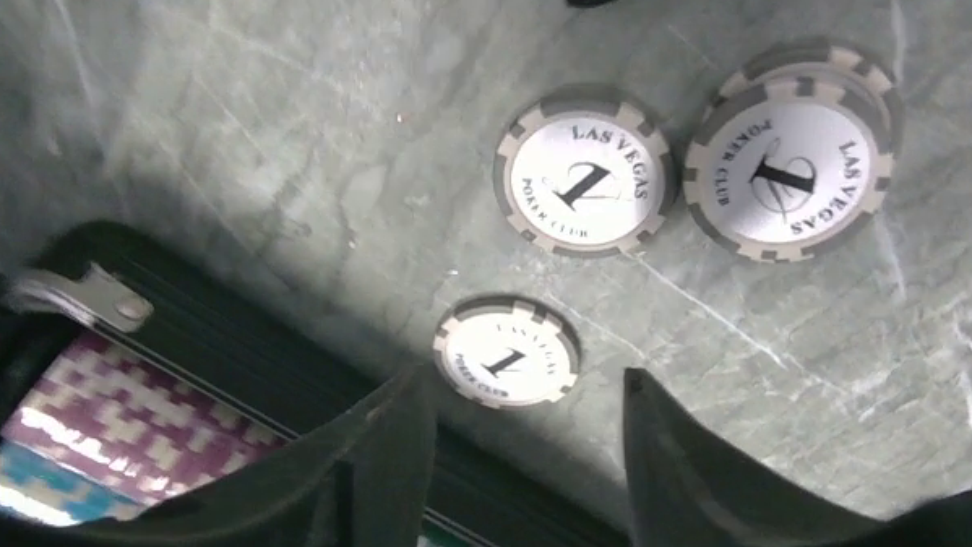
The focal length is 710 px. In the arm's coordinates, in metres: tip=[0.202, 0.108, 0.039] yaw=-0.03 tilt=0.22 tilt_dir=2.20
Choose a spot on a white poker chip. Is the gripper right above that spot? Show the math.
White poker chip: pixel (584, 187)
Going straight down, the gripper lands at: (549, 278)
Offset right in the image ≈ 0.008 m
Offset up in the image ≈ 0.028 m
Image right, in the arm's axes = (cos(yaw), sin(yaw)) = (cos(-0.03), sin(-0.03)) = (1.000, -0.030)
Image up, in the arm's axes = (-sin(yaw), cos(yaw)) = (0.030, 1.000)
Move = offset right × image right + offset up × image up = 0.008 × (1.000, -0.030) + 0.028 × (0.030, 1.000) = (0.009, 0.028) m
Target = tip + move = (0.202, 0.108) + (0.009, 0.028) = (0.211, 0.136) m
Distance to move = √(0.009² + 0.028²) = 0.029 m
Lined up (within 0.02 m)? 0.029 ≥ 0.02, so no
